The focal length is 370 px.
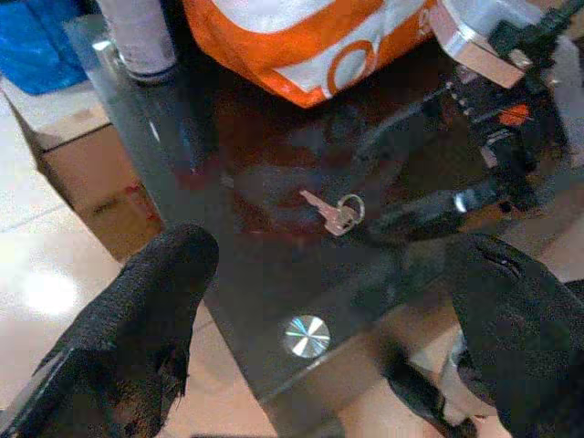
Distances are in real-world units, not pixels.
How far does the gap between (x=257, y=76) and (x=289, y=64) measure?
0.122 feet

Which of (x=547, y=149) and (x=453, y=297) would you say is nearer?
(x=453, y=297)

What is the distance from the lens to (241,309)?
26.6 centimetres

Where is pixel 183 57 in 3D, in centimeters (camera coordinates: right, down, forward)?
(-12.9, -19.2, 43.6)

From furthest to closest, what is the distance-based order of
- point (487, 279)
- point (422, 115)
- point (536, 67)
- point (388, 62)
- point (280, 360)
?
point (388, 62) → point (422, 115) → point (280, 360) → point (536, 67) → point (487, 279)

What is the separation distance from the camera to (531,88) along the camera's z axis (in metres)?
0.156

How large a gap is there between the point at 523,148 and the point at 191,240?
0.167 metres

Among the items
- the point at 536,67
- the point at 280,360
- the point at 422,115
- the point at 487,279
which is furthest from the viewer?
the point at 422,115

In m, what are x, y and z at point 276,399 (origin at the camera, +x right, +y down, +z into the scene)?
(-0.011, 0.118, 0.243)

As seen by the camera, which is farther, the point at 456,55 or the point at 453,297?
the point at 456,55

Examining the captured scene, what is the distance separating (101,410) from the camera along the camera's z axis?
0.058 metres

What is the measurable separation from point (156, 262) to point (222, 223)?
0.230m

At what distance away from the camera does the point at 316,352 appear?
0.808 ft

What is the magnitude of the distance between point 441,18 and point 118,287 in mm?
161

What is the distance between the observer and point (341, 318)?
25.8 cm

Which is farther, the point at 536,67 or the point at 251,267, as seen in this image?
the point at 251,267

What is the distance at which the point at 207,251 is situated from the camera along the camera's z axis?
0.095 metres

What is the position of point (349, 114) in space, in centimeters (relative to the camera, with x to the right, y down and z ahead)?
(5.5, -10.4, 36.4)

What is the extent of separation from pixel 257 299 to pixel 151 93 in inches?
10.82

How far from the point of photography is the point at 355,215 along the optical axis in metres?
0.291

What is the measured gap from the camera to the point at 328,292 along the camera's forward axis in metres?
0.268

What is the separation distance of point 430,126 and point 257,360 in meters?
0.232

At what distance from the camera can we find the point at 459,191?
0.217 m
